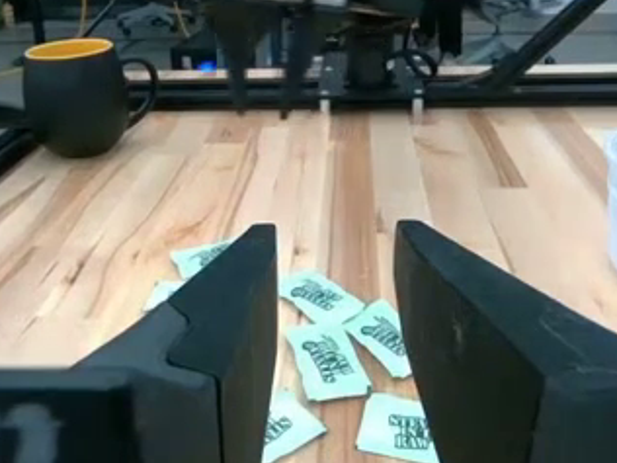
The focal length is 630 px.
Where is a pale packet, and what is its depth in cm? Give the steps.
Position in the image: (329, 366)
Opposite edges: (299, 369), (353, 352)
Size in the image = √((353 − 299)² + (369 − 352)²) = 57 px
True size ≈ 3.2 cm
Depth = focal length × true size ÷ size in the image = 630 × 3.2 ÷ 57 = 35.4 cm
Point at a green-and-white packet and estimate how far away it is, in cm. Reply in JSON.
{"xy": [371, 327], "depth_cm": 37.4}
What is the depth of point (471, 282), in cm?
8.0
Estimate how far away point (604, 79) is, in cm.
76.5
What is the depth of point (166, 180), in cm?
58.4
